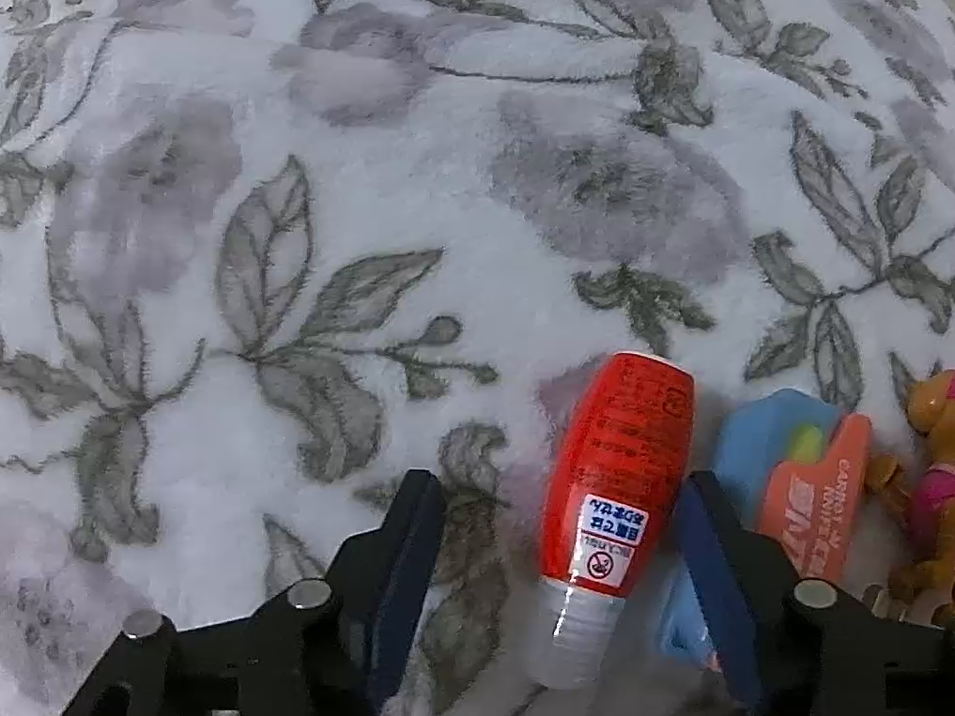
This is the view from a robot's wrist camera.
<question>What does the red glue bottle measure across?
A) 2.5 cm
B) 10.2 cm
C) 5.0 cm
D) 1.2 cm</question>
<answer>A) 2.5 cm</answer>
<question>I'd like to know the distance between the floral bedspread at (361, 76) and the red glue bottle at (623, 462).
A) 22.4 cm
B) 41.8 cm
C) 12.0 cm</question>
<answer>C) 12.0 cm</answer>
